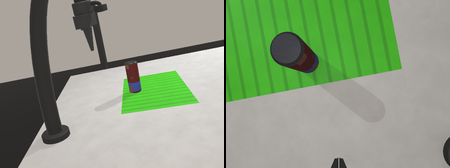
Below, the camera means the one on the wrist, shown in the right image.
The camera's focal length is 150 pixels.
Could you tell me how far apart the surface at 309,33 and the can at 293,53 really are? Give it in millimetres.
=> 153 millimetres
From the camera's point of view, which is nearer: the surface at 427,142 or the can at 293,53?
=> the can at 293,53
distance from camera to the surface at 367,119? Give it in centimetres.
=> 35.0 centimetres
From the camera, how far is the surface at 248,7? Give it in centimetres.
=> 36.5 centimetres
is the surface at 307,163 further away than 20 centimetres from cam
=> yes
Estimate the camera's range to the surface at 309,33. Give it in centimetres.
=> 35.8 centimetres
